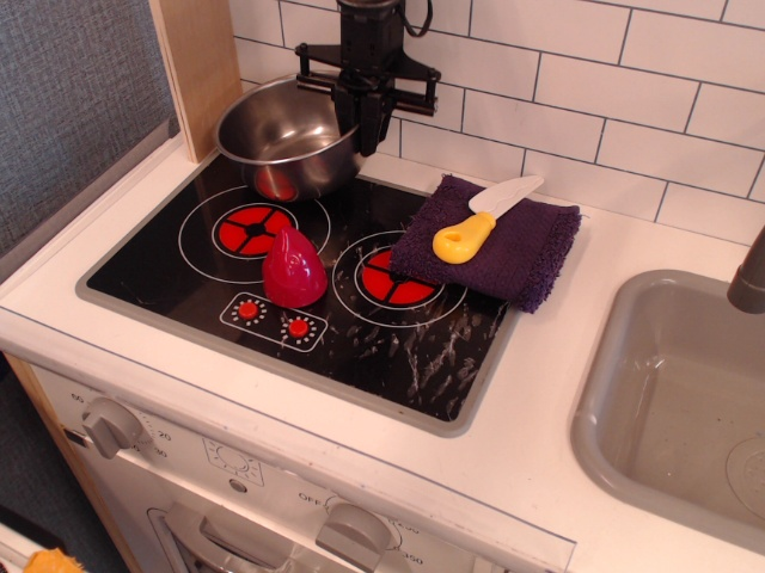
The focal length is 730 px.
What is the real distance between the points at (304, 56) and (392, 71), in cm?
6.4
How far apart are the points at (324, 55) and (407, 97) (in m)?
0.06
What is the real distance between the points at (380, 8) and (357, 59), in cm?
4.1
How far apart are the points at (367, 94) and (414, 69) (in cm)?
3.8
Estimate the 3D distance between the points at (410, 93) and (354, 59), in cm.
4.5
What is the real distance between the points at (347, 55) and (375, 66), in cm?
2.0
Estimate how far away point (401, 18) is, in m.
0.49
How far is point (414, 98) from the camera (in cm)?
48.8
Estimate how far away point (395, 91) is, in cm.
49.4
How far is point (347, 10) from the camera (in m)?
0.45
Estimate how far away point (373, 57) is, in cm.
47.0
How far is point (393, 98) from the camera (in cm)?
49.2
